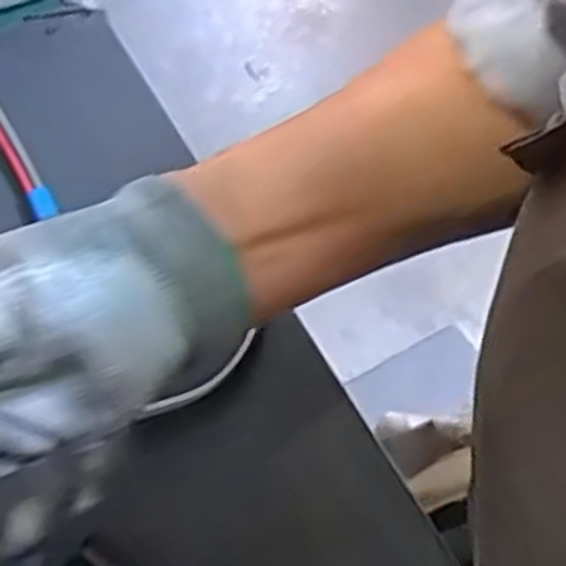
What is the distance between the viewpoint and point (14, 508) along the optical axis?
243 mm

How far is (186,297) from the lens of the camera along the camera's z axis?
0.953ft

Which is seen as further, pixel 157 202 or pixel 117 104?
pixel 117 104

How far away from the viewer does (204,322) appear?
29.6 centimetres

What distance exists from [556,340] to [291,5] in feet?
4.849

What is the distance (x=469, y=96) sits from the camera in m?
0.332

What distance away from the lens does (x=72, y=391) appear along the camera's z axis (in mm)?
281

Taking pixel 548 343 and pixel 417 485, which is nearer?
pixel 548 343

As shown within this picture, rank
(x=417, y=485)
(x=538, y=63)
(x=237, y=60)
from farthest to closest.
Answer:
(x=237, y=60), (x=417, y=485), (x=538, y=63)

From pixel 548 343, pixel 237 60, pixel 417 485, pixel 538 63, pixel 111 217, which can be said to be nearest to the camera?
pixel 548 343

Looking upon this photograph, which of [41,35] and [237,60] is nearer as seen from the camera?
[41,35]

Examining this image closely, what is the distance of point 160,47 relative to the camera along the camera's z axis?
1.514 m

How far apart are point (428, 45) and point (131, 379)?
0.171 m

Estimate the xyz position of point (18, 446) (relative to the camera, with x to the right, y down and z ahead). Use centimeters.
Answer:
(-8.1, 5.0, 27.9)

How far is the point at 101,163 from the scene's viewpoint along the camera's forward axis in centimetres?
47.9

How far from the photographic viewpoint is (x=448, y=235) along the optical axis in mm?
355

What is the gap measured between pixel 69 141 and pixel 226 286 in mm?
214

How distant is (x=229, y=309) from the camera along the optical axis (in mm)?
304

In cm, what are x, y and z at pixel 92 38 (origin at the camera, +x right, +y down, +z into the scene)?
(-10.6, -13.7, 49.5)

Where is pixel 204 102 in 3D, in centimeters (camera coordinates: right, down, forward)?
(-12.6, -29.0, 145.1)

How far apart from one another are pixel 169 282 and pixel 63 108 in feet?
0.758

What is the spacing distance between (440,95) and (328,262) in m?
0.073

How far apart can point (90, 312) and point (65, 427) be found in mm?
40
